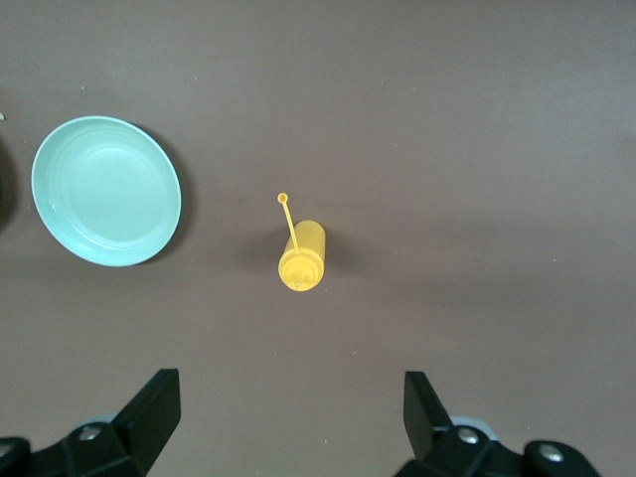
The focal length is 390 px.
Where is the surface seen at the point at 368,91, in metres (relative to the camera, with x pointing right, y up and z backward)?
(0.061, 0.189, -0.489)

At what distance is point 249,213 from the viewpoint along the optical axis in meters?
0.534

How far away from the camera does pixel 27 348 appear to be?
59.8 centimetres

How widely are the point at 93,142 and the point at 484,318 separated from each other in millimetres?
598

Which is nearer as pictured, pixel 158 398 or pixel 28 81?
pixel 158 398

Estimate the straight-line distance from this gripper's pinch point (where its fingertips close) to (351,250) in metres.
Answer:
0.386

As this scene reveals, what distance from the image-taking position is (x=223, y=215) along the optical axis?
0.535 metres

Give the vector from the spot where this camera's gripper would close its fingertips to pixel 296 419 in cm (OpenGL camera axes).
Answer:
(-2.8, -23.2, -45.9)

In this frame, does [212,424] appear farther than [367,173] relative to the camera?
Yes

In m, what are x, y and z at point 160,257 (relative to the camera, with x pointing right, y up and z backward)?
(-0.231, -0.026, -0.554)

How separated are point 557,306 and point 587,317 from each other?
1.97 inches

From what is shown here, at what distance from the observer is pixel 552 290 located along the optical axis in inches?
21.76

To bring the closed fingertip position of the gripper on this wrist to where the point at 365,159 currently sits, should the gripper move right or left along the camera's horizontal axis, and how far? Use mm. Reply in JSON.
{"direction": "right", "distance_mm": 70}

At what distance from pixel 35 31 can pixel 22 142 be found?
14.3cm

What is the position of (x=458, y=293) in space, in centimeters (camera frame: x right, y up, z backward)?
(20.0, -7.7, -55.6)

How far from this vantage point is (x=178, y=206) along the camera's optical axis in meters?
0.512

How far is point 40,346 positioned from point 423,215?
0.618 metres

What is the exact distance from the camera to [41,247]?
55.4 cm

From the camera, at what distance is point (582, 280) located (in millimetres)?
548

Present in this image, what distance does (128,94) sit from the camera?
0.497 m

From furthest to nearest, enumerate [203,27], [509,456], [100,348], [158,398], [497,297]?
[100,348]
[497,297]
[203,27]
[158,398]
[509,456]

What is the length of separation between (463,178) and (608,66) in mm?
218

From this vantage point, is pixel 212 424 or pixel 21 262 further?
pixel 212 424

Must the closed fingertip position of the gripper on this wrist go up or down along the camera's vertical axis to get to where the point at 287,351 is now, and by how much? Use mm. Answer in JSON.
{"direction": "down", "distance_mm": 111}

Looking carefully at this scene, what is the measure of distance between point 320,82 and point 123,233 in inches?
13.36

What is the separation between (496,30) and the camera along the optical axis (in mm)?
468

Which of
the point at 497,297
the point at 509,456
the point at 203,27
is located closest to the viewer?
the point at 509,456
